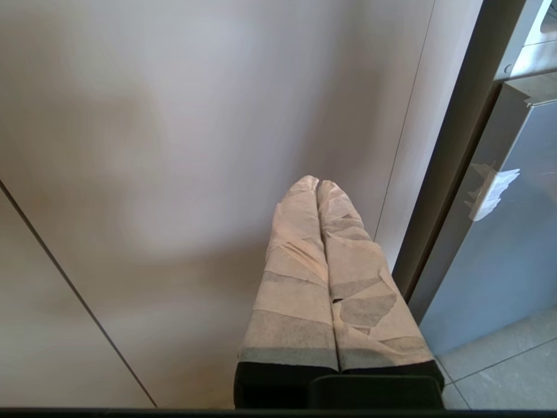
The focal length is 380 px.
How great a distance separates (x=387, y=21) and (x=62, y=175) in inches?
14.36

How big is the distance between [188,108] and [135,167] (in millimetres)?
87

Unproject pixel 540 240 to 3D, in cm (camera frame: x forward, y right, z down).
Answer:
(71.5, 49.9, 6.0)

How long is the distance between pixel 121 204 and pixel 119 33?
186mm

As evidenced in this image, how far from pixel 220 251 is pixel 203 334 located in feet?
0.74

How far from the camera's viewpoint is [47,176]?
1.234 ft

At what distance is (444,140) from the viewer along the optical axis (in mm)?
575

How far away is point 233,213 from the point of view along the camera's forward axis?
503 millimetres

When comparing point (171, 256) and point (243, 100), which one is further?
point (171, 256)

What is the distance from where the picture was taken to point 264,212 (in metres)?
0.52

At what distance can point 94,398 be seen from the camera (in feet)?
2.34

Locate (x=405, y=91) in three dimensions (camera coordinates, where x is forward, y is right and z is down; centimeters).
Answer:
(46.4, 15.5, -14.4)

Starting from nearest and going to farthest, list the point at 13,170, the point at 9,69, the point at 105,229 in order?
the point at 9,69, the point at 13,170, the point at 105,229

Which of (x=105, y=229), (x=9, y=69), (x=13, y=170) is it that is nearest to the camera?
(x=9, y=69)

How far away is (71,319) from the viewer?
53.4 centimetres

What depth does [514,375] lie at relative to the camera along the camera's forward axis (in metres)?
1.00

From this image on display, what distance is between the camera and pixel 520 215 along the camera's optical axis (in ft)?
2.00

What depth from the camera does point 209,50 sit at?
34.9cm

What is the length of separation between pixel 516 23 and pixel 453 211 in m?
0.28

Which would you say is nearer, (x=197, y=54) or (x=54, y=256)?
(x=197, y=54)

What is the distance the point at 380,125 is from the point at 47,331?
536mm

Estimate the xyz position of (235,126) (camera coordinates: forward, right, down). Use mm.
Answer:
(413, -46, -89)
